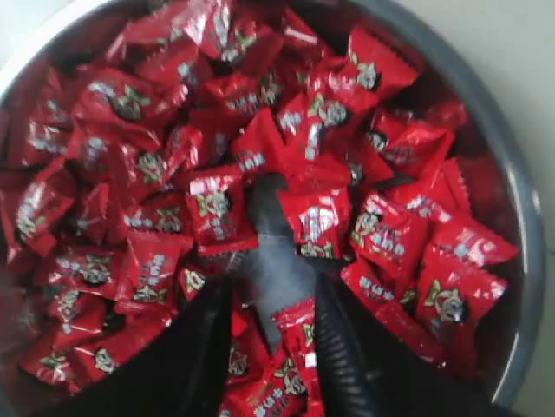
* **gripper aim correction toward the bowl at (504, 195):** 3.0 inches right, 0.8 inches up
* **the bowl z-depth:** 5.7 inches
